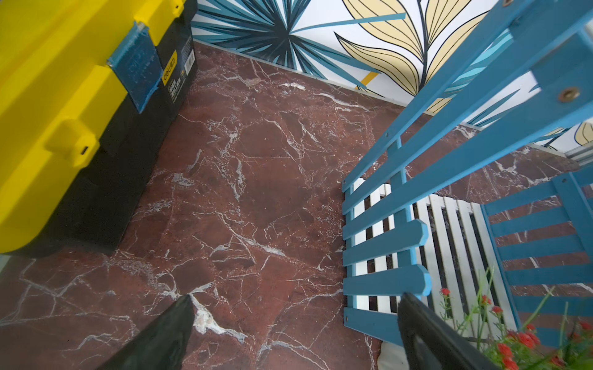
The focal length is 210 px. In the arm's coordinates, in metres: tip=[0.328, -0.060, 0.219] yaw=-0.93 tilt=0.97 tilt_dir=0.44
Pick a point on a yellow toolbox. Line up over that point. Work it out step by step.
Yellow toolbox: pixel (65, 96)
Where the gripper would land: (253, 299)
Offset right in the image ≈ -0.166 m
Offset up in the image ≈ 0.129 m
Image right, in the arm's axes = (cos(yaw), sin(yaw)) = (cos(-0.93), sin(-0.93)) = (0.598, -0.802)
Image up, in the arm's axes = (-sin(yaw), cos(yaw)) = (0.802, 0.598)
Move = offset right · image right + offset up · image up = -0.166 · (0.598, -0.802) + 0.129 · (0.802, 0.598) = (0.004, 0.210) m
Goal = tip + move = (0.328, -0.060) + (0.004, 0.210) = (0.332, 0.150) m
Length of the move = √(0.004² + 0.210²) = 0.210 m
Lined up before the move (within 0.02 m)? 0.210 ≥ 0.02, so no
